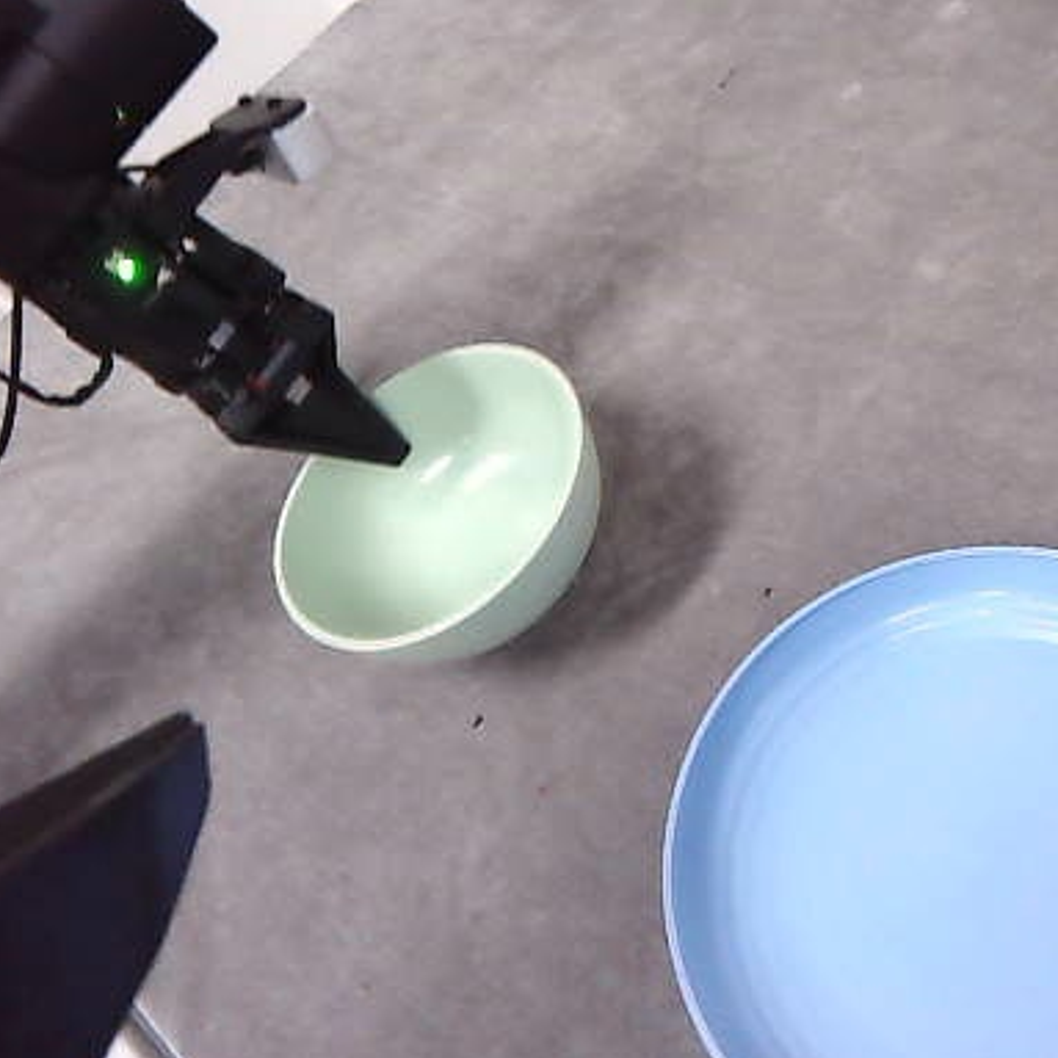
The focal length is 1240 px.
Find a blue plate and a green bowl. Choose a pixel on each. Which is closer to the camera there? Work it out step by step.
Blue plate: at (912, 926), depth ≈ 37.8 cm
Green bowl: at (429, 559), depth ≈ 52.0 cm
Depths: 37.8 < 52.0
Answer: blue plate
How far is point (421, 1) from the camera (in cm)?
85.6
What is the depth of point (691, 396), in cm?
54.7
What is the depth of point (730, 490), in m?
0.508
